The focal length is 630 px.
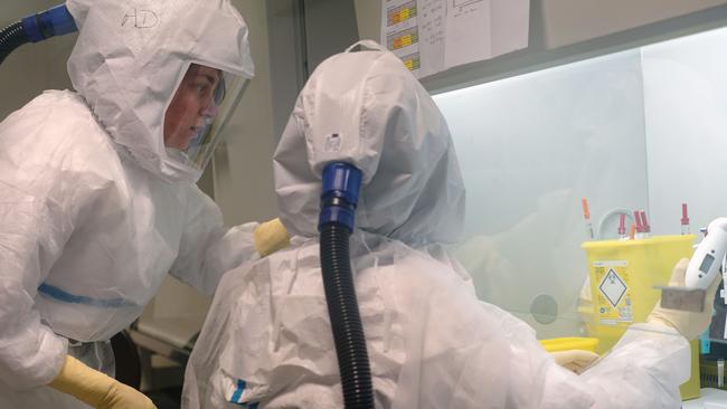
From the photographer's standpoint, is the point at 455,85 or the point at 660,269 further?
the point at 455,85

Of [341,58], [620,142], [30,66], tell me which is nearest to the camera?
[341,58]

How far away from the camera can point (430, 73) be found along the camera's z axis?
1.43 meters

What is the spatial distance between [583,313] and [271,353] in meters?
0.76

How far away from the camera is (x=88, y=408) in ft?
4.35

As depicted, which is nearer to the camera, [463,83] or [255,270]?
[255,270]

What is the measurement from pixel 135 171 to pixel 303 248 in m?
0.53

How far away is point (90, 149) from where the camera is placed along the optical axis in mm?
1169

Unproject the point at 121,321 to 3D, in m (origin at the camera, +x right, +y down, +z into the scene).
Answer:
(-0.51, 0.24, 1.31)

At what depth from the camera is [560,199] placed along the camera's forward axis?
147 cm

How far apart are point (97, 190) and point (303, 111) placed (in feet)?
1.54

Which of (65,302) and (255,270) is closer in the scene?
(255,270)

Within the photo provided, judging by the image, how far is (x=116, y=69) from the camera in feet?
3.92

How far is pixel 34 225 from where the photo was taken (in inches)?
41.2

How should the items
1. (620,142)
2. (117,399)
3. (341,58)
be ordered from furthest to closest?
(620,142) → (117,399) → (341,58)

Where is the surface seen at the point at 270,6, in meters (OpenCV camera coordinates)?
(-0.28, -0.59, 1.88)

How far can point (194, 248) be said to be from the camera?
1.55 meters

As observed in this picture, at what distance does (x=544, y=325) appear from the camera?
1.35m

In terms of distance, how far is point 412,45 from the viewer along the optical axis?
1480mm

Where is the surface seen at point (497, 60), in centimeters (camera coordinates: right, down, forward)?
(28, -30, 130)

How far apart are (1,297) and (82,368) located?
0.22 meters

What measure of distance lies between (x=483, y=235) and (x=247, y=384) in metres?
0.92

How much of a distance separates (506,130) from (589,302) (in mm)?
494
